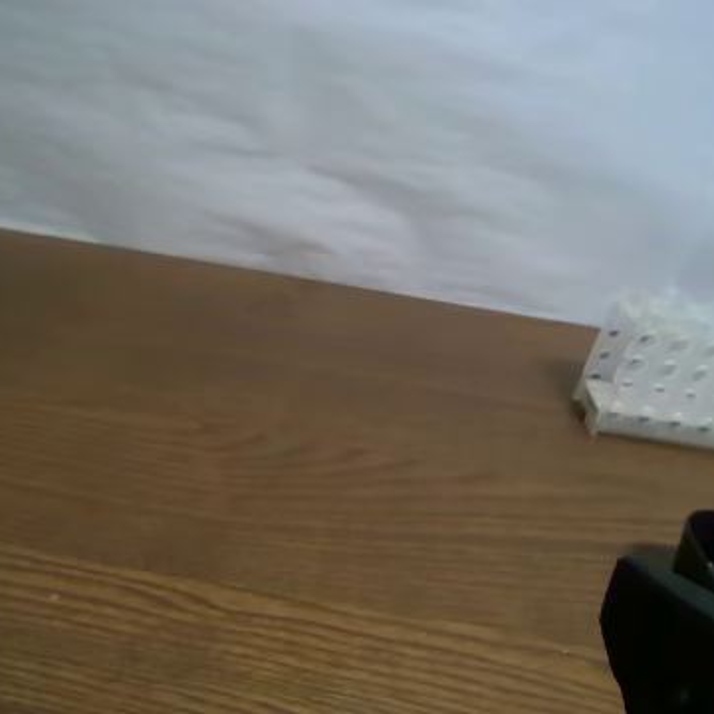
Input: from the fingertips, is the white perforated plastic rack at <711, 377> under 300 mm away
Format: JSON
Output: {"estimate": false}
